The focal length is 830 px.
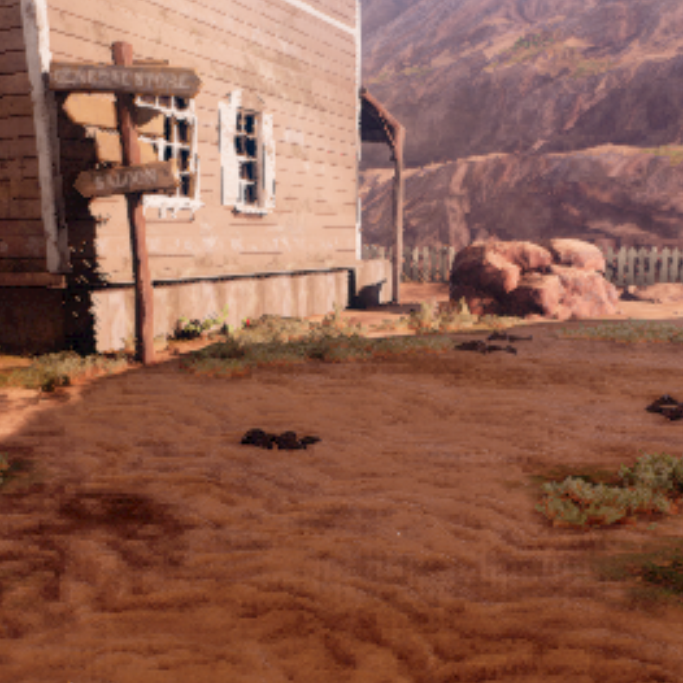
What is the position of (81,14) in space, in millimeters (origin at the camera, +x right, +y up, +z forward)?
(-2858, 3496, 9983)

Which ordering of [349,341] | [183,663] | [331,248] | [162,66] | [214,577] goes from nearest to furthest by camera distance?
[183,663], [214,577], [162,66], [349,341], [331,248]

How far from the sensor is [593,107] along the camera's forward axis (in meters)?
30.2

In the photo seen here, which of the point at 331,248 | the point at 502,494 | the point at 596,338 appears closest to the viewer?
the point at 502,494

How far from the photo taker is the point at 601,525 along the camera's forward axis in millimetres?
4317

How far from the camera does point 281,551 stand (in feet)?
12.8

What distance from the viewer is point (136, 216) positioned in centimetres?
916

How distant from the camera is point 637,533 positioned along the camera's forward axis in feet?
13.5

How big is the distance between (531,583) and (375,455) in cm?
240

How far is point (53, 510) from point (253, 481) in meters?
1.18

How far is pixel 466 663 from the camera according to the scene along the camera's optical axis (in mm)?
2760

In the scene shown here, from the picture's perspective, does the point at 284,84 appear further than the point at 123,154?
Yes

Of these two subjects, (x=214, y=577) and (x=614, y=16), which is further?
(x=614, y=16)

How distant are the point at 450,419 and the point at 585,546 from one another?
295 centimetres

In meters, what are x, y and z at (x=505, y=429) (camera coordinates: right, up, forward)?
(1.31, -0.74, 6.60)

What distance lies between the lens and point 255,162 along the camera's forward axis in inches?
528

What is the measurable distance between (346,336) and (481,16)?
124 feet

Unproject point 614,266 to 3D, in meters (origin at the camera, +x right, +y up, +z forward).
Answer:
(7.25, 1.81, 22.52)

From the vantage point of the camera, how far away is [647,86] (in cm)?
2944

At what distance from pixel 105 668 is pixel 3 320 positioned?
8.27 meters

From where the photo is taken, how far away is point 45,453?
6.00 meters

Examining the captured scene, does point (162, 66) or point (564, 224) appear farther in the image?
point (564, 224)

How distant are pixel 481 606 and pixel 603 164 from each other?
2336 centimetres
